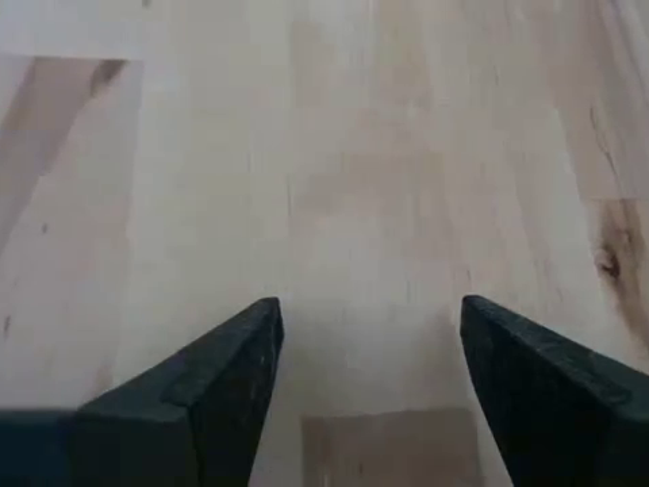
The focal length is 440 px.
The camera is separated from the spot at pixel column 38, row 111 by 119 mm.
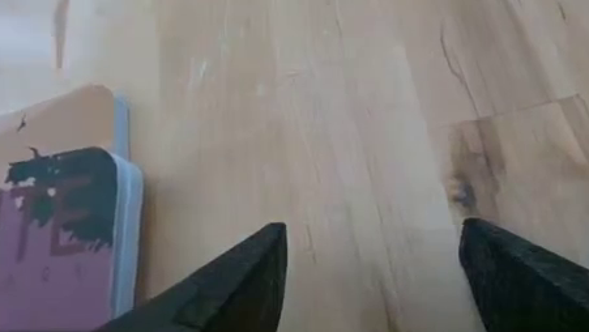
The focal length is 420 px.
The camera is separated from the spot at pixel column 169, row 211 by 133 mm.
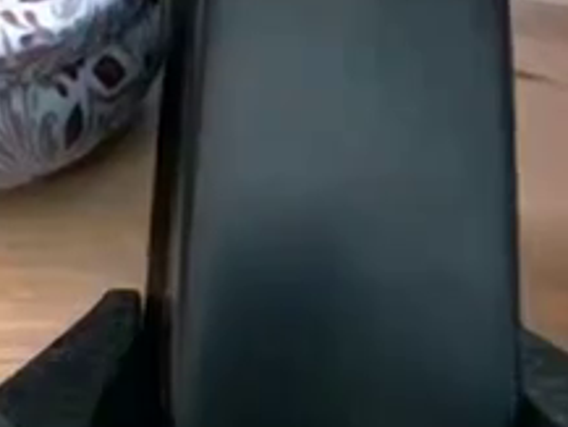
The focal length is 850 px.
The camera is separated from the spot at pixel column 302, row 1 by 80 mm.
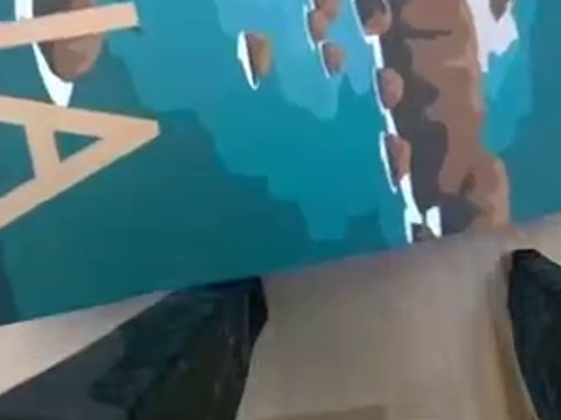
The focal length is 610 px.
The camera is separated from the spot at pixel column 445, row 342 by 96 mm.
